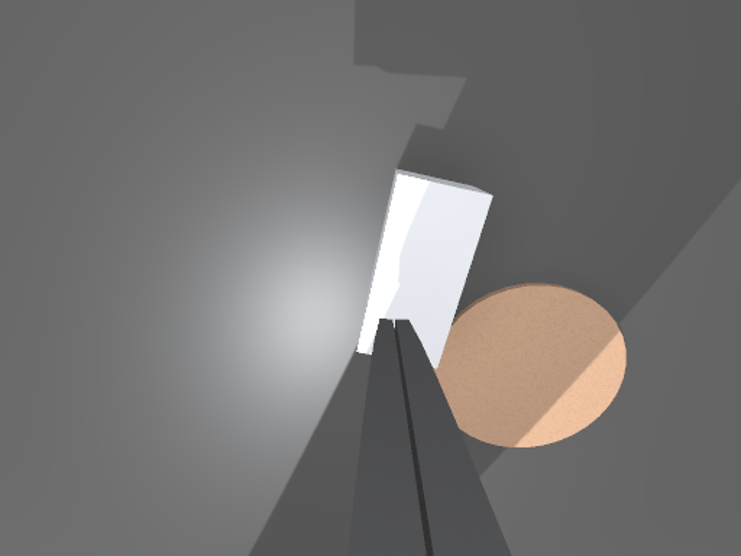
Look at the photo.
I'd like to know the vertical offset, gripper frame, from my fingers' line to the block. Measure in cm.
up: 1.9 cm
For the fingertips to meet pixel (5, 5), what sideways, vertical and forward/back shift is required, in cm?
left: 16.4 cm, up: 11.9 cm, forward: 7.1 cm
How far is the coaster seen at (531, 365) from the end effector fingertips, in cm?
~10.8 cm
